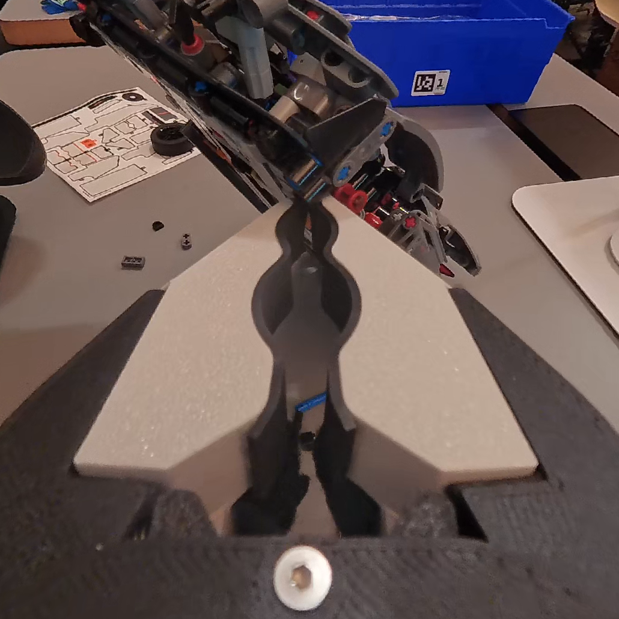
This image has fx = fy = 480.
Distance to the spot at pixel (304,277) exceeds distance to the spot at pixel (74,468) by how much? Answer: Approximately 11.7 in.
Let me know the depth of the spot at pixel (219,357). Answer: Approximately 3.2 in.
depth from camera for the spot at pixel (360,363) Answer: Approximately 3.2 in.
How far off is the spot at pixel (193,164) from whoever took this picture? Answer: Approximately 17.9 in.
